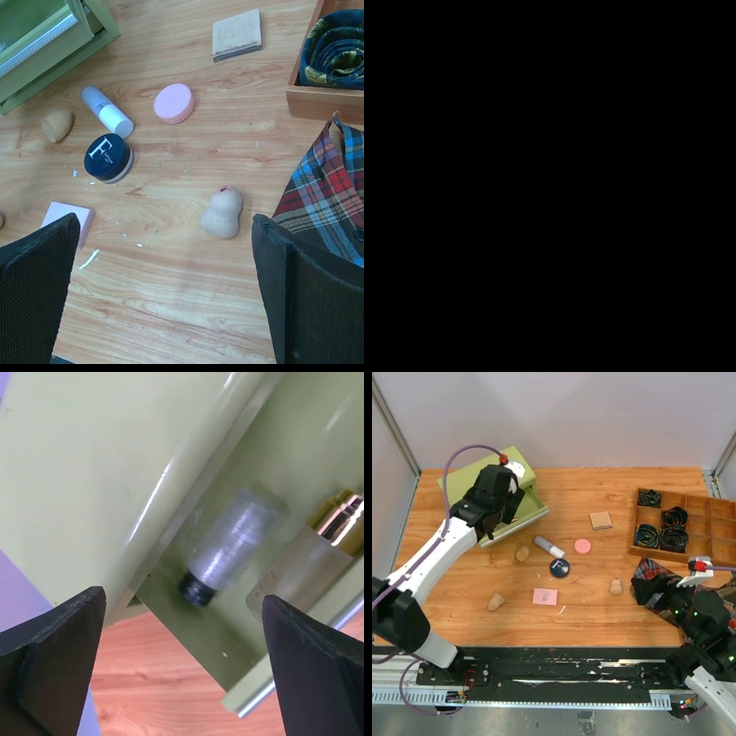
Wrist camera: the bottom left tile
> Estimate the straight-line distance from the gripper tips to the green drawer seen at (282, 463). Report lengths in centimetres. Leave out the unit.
14.3
